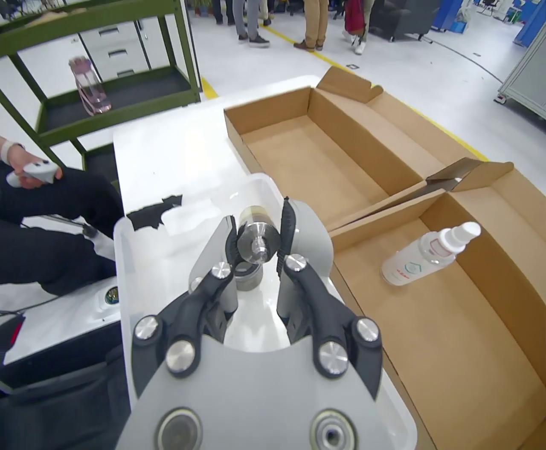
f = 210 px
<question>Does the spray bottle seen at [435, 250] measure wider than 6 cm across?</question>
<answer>No.</answer>
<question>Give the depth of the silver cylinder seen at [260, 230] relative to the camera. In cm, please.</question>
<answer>11.0 cm.</answer>
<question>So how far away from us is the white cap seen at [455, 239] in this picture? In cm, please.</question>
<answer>17.9 cm.</answer>
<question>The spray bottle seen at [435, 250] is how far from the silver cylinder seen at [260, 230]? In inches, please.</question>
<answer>7.8 in.</answer>
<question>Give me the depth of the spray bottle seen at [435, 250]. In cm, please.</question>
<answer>19.7 cm.</answer>
